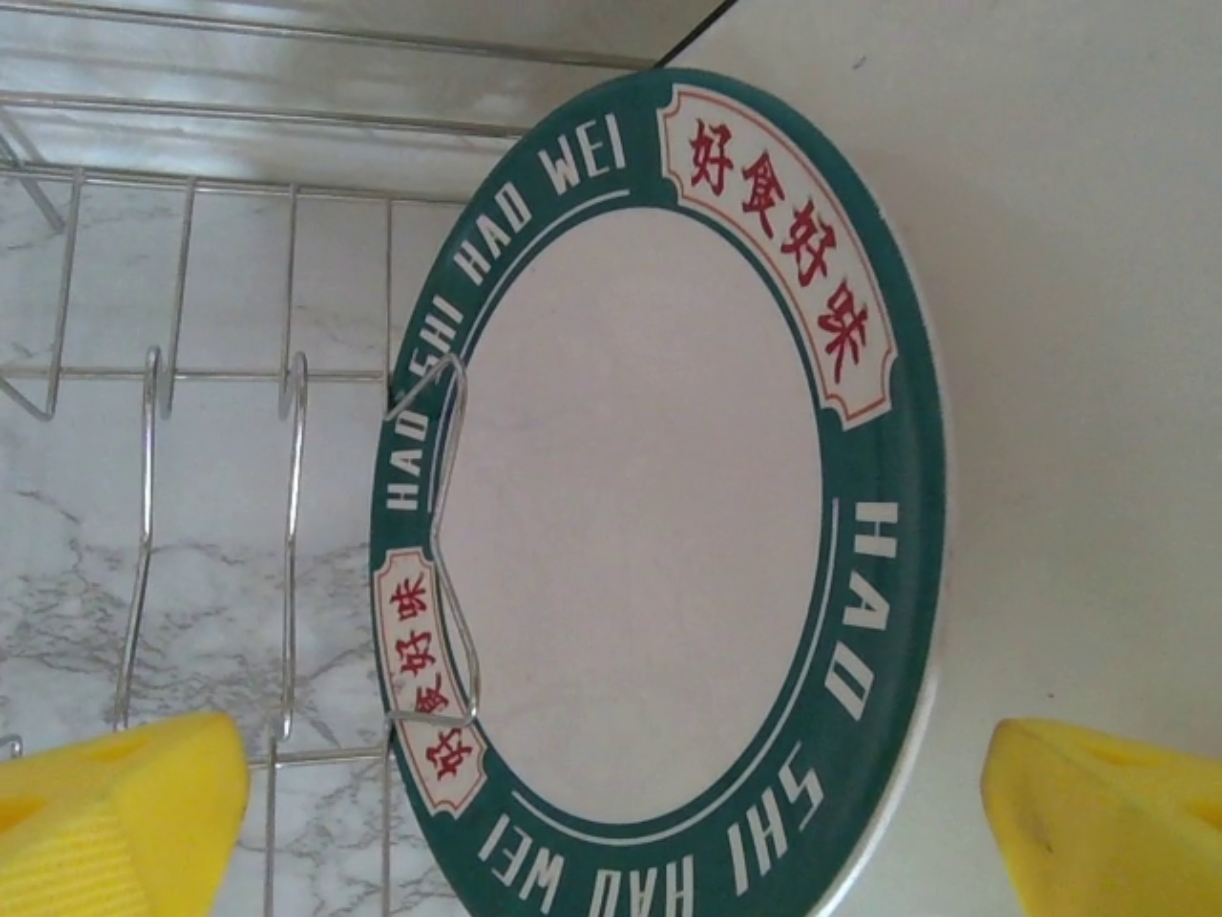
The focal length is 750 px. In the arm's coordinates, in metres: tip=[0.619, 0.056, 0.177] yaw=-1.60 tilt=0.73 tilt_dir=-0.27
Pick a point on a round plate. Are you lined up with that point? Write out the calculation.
Round plate: pixel (694, 530)
Going straight down, the gripper lands at: (543, 720)
Error right in the picture ≈ 0.023 m
Error up in the picture ≈ 0.037 m
Picture right, in the arm's axes = (cos(yaw), sin(yaw)) = (cos(-1.60), sin(-1.60)) = (-0.029, -1.000)
Picture up, in the arm's axes = (-sin(yaw), cos(yaw)) = (1.000, -0.029)
Move = error right * picture right + error up * picture up = 0.023 * (-0.029, -1.000) + 0.037 * (1.000, -0.029) = (0.036, -0.024) m
New position = tip + move = (0.619, 0.056) + (0.036, -0.024) = (0.655, 0.032) m
Distance to move = sqrt(0.036^2 + (-0.024)^2) = 0.043 m
Lined up (within 0.02 m)? 0.043 >= 0.02, so no
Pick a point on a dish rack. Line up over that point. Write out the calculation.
Dish rack: pixel (35, 176)
Going straight down, the gripper lands at: (543, 720)
Error right in the picture ≈ -0.162 m
Error up in the picture ≈ 0.163 m
Picture right, in the arm's axes = (cos(yaw), sin(yaw)) = (cos(-1.60), sin(-1.60)) = (-0.029, -1.000)
Picture up, in the arm's axes = (-sin(yaw), cos(yaw)) = (1.000, -0.029)
Move = error right * picture right + error up * picture up = -0.162 * (-0.029, -1.000) + 0.163 * (1.000, -0.029) = (0.168, 0.157) m
New position = tip + move = (0.619, 0.056) + (0.168, 0.157) = (0.787, 0.213) m
Distance to move = sqrt(0.168^2 + 0.157^2) = 0.230 m
Lined up before moving (within 0.02 m)? 0.230 >= 0.02, so no
